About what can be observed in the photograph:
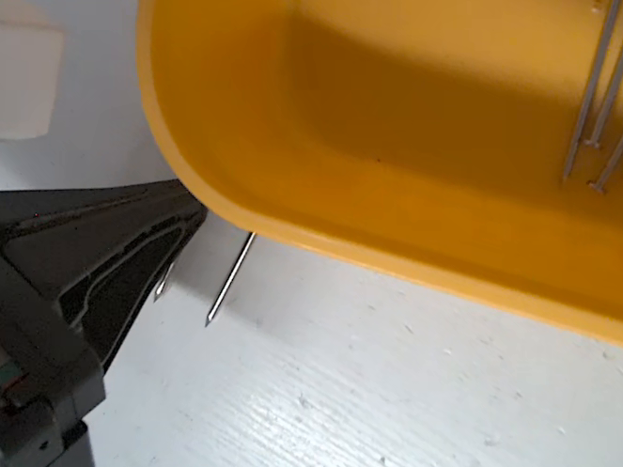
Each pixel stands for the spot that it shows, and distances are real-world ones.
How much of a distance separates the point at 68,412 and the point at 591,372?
15.7cm

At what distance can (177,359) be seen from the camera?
0.269 m

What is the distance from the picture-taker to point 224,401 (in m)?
0.262

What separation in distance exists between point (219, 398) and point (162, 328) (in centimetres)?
3.5

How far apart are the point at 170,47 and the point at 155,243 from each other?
0.064m

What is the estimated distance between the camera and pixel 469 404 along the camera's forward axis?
223 millimetres

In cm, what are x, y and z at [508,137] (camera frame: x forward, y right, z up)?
(20.4, 6.7, 3.0)

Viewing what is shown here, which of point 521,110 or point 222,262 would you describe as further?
point 222,262

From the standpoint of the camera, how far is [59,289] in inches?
7.42

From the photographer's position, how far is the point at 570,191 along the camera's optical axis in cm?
19.9

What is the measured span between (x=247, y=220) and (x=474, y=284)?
6.2cm

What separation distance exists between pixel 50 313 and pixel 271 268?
8.7 cm

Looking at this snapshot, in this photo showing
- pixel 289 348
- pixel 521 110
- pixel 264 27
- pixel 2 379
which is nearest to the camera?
pixel 2 379

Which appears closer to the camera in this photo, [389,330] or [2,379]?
[2,379]

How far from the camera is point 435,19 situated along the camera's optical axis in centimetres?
20.9

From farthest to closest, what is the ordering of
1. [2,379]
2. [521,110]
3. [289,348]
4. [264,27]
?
[289,348] → [264,27] → [521,110] → [2,379]

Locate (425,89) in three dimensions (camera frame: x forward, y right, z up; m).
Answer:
(0.214, 0.041, 0.047)

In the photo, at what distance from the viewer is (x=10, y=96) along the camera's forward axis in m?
0.134

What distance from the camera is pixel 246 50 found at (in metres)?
0.214

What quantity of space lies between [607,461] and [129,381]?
0.187 m

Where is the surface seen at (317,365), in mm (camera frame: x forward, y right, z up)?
(245, 4, -45)

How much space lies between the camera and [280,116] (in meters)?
0.229

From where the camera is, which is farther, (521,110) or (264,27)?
(264,27)
